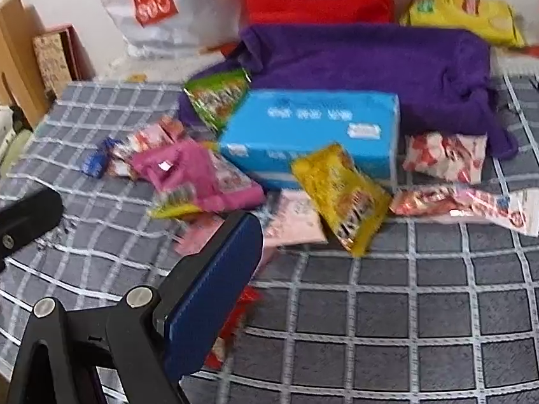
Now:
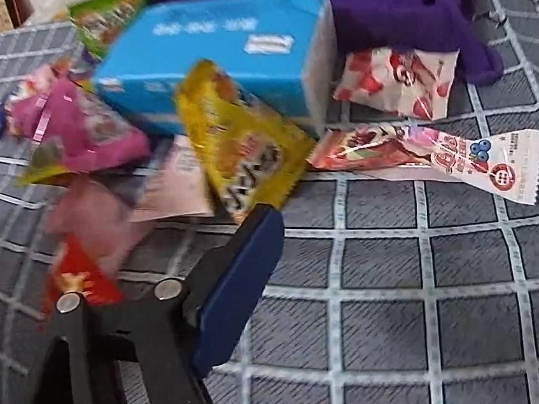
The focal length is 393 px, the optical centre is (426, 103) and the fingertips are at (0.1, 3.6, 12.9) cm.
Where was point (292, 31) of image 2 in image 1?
[378, 122]
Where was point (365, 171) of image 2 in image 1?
[427, 216]
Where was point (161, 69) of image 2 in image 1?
[281, 142]
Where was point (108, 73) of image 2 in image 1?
[232, 140]
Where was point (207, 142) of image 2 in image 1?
[327, 194]
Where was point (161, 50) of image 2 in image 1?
[278, 128]
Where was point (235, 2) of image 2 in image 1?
[331, 97]
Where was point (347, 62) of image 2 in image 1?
[410, 142]
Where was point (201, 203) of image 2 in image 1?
[319, 235]
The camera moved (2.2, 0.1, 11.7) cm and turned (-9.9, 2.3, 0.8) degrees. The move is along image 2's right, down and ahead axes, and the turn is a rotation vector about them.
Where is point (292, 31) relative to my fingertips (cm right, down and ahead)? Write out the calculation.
Same point in image 1: (378, 122)
Lens distortion: too large to triangulate
Depth by eye ≈ 21.4 cm
Right of the camera ≈ -7.7 cm
Down from the camera ≈ -4.1 cm
Offset = (right, down, depth) − fingertips = (-7.7, -4.1, 21.4) − (0.1, 3.6, 12.9) = (-7.8, -7.7, 8.5) cm
Would closing now pinch that exact spot? no
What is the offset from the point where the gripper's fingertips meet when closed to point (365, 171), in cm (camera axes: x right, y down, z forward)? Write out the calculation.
Same point in image 1: (427, 216)
Lens distortion: small
Without the rotation = (427, 216) rotated by (9.9, -2.3, -0.8) degrees = (412, 145)
Shift in x = 412 − 365 = 47 px
Pixels from centre = 412 − 426 = -14 px
Depth = (focal length × move right − pixels from centre × move ahead) ÷ shift = (393 × 2.2 − (-14) × 11.7) ÷ 47 = (864.6 − (-163.8)) ÷ 47 = 1028.4 ÷ 47 = 21.9 cm
Right of the camera = (x − centre x) × depth ÷ focal length = (365 − 426) × 21.9 ÷ 393 = -3.4 cm
Down from the camera = (y − centre y) × depth ÷ focal length = (171 − 103) × 21.9 ÷ 393 = 3.8 cm
Offset = (right, down, depth) − fingertips = (-3.4, 3.8, 21.9) − (0.1, 3.6, 12.9) = (-3.5, 0.2, 9.0) cm
Would closing now pinch that exact spot? no
